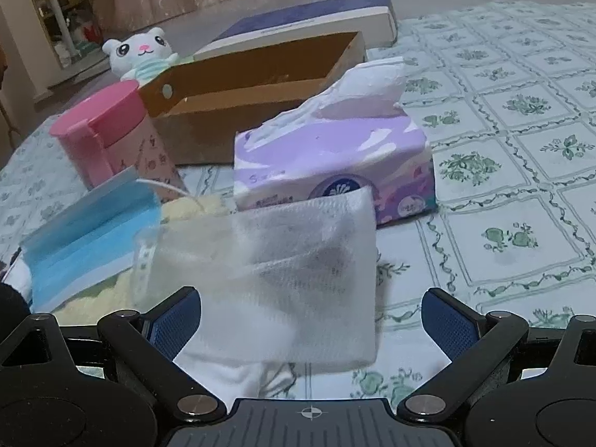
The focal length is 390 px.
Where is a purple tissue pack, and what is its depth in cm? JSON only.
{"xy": [338, 162], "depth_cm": 25.0}
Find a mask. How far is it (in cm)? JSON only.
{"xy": [89, 246], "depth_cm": 28.7}
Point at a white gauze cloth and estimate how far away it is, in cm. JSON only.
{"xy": [270, 272], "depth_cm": 21.5}
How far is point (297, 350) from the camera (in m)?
0.20
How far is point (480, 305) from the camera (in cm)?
20.4
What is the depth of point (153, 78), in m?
0.61
